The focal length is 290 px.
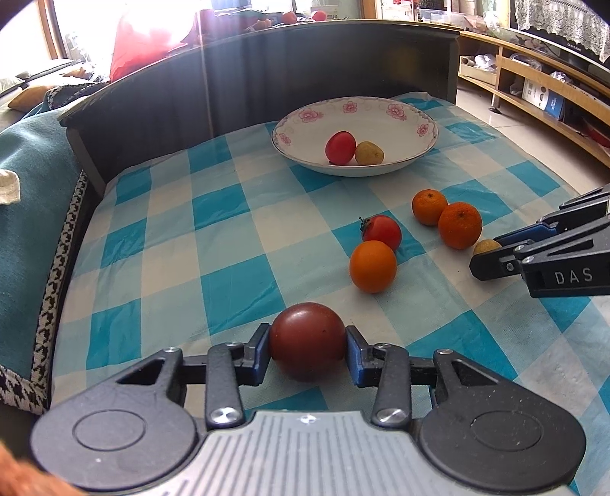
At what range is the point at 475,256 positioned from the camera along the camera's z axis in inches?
6.57

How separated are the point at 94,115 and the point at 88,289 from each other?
0.237 m

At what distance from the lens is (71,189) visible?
26.6 cm

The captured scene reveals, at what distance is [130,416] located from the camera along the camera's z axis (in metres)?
0.052

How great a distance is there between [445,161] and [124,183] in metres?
0.407

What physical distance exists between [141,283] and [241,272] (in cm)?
9.3

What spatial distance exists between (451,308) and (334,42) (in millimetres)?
367

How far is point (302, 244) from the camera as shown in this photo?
0.738 ft

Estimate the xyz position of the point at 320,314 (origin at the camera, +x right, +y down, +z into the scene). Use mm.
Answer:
(6, 24, 132)

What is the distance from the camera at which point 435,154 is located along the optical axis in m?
0.282

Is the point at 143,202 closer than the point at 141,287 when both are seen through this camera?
No

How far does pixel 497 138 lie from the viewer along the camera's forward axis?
297 millimetres

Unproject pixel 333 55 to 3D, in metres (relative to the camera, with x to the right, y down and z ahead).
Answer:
(0.037, -0.294, 0.320)

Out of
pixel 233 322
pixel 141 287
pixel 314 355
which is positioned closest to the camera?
pixel 314 355

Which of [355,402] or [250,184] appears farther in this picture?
[250,184]

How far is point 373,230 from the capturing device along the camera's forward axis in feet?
0.635

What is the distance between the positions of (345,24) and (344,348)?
0.397 meters

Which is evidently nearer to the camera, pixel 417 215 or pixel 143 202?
pixel 417 215

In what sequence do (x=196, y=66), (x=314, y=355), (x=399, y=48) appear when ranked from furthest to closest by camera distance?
(x=399, y=48) → (x=196, y=66) → (x=314, y=355)

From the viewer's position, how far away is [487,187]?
239 millimetres

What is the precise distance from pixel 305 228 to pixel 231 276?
0.073m

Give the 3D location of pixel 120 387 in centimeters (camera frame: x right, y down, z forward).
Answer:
(-5.3, 3.5, 6.2)

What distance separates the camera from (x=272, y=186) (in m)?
0.280
